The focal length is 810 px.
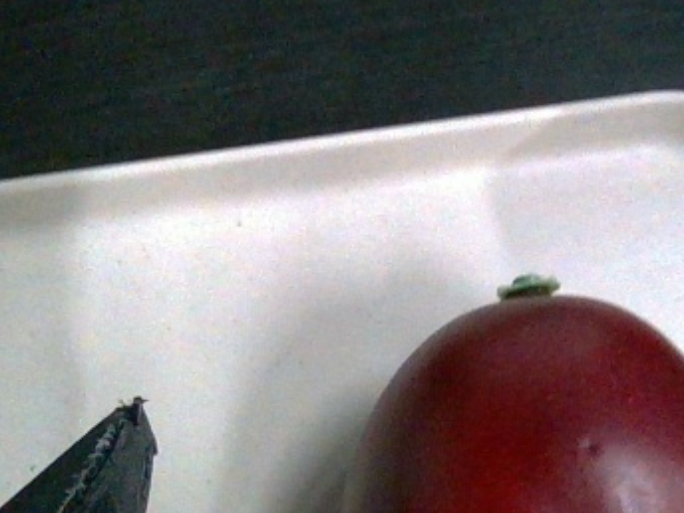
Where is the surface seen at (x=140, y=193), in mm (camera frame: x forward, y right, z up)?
(161, -39, 12)

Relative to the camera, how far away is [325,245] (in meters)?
0.159

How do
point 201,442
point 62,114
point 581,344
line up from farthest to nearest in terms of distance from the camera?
point 62,114, point 201,442, point 581,344

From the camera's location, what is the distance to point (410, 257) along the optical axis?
157 mm

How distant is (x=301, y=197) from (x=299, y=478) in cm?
5.5

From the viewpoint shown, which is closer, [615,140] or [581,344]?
[581,344]

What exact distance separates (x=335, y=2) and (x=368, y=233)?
62mm

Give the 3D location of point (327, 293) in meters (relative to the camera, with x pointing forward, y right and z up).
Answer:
(0.156, -0.003, -0.007)

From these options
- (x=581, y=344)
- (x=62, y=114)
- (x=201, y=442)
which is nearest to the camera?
(x=581, y=344)

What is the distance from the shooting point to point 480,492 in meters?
0.086

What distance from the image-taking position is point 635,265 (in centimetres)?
15.3

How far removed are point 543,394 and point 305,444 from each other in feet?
0.208

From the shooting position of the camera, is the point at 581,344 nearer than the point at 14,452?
Yes

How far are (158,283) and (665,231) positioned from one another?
3.95 inches

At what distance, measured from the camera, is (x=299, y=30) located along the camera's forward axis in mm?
184

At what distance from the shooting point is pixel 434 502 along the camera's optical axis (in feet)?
0.292

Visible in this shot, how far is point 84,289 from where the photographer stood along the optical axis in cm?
15.8

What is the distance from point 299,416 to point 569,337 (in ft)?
0.207

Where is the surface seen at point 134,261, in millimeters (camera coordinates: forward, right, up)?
(160, -40, -1)

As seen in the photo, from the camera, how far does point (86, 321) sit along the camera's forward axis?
156 millimetres

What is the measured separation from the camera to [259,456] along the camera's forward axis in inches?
5.68

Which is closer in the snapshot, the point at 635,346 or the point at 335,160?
the point at 635,346
